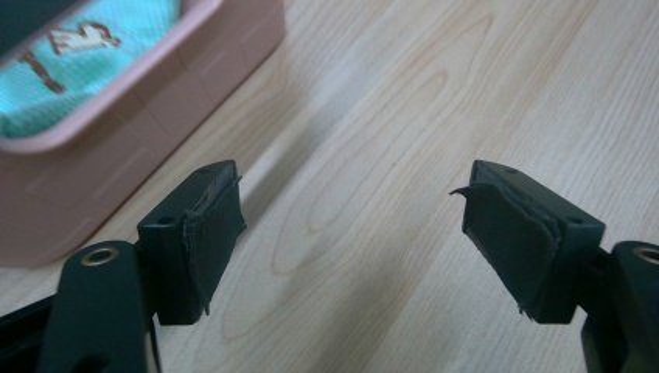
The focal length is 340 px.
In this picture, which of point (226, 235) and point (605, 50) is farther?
point (605, 50)

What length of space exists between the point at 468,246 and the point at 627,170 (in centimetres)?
8.3

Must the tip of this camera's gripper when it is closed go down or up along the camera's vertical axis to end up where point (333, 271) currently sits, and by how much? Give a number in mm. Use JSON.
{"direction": "down", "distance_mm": 32}

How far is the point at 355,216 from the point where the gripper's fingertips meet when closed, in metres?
0.032

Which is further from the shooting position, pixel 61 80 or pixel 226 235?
pixel 61 80

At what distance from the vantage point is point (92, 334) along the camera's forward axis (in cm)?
5.1

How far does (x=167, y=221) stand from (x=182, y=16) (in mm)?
145

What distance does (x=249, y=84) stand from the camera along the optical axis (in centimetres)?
16.8

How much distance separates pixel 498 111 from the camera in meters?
0.161

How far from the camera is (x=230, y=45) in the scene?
140 millimetres

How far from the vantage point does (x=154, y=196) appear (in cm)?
14.7

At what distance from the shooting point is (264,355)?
12.3 centimetres

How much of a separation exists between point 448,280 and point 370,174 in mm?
54

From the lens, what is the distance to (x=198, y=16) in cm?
11.6

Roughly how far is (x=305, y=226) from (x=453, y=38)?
0.127 metres

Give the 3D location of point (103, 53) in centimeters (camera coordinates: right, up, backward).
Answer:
(-9.0, 5.3, -13.3)

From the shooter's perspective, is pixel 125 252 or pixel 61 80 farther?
pixel 61 80

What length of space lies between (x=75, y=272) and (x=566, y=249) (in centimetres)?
9.7

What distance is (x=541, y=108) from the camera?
16.2 cm

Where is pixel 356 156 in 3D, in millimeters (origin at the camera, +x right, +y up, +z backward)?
(12, 14, -153)

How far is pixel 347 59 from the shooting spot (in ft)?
0.568

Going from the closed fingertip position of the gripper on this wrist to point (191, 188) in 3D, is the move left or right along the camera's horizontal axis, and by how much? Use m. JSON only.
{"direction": "left", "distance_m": 0.045}

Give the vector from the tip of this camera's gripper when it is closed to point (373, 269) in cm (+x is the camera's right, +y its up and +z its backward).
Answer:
(0.8, -3.1, -2.3)

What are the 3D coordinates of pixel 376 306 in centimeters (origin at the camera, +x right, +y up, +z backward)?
(1.8, -4.6, -12.9)

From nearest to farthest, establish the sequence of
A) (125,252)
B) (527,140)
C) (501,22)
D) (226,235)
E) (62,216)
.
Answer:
(125,252), (226,235), (62,216), (527,140), (501,22)

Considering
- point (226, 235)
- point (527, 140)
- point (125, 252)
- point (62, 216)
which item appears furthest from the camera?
point (527, 140)

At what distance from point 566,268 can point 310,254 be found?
0.089 meters
